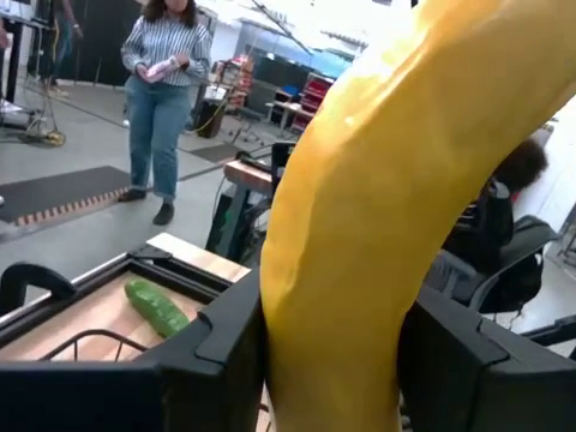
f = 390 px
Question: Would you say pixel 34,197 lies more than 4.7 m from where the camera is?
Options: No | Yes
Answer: No

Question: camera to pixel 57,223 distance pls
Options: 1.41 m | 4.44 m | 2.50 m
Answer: 2.50 m

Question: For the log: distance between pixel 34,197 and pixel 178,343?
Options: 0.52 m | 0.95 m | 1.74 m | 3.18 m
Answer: 3.18 m

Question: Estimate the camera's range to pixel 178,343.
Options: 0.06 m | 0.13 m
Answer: 0.06 m

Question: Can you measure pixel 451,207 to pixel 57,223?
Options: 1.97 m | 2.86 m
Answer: 2.86 m

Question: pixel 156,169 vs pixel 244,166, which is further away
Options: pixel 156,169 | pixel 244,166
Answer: pixel 156,169

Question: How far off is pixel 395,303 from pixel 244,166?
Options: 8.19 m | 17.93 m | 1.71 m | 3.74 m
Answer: 1.71 m

